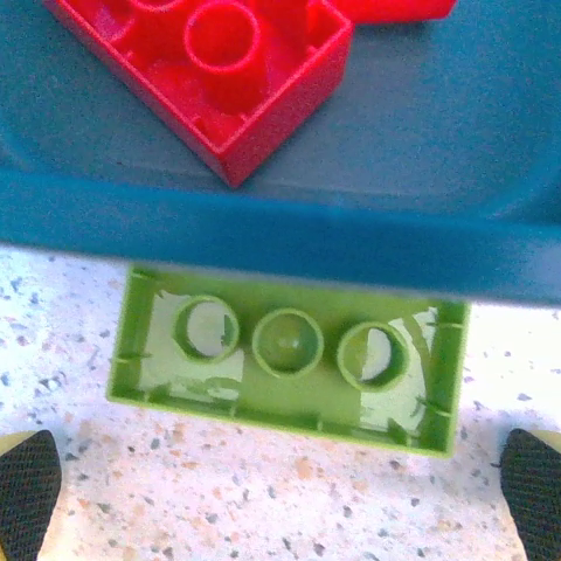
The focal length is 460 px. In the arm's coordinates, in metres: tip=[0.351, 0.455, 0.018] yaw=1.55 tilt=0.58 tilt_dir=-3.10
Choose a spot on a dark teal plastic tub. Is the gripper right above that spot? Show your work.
Dark teal plastic tub: pixel (470, 166)
Where the gripper would land: (280, 451)
Error right in the picture ≈ 0.041 m
Error up in the picture ≈ 0.059 m
Picture right, in the arm's axes = (cos(yaw), sin(yaw)) = (cos(1.55), sin(1.55)) = (0.021, 1.000)
Picture up, in the arm's axes = (-sin(yaw), cos(yaw)) = (-1.000, 0.021)
Move = error right × picture right + error up × picture up = 0.041 × (0.021, 1.000) + 0.059 × (-1.000, 0.021) = (-0.058, 0.042) m
Target = tip + move = (0.351, 0.455) + (-0.058, 0.042) = (0.293, 0.497) m
Length of the move = √((-0.058)² + 0.042²) = 0.072 m
Lined up (within 0.02 m)? 0.072 ≥ 0.02, so no
